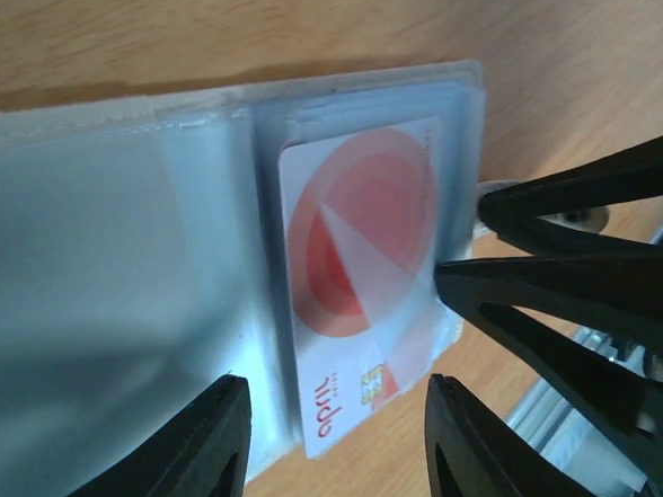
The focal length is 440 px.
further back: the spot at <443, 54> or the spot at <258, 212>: the spot at <443, 54>
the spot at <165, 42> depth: 8.0 cm
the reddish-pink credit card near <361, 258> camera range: 11.5 cm
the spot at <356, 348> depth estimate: 12.3 cm
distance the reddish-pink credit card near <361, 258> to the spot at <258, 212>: 3.0 cm
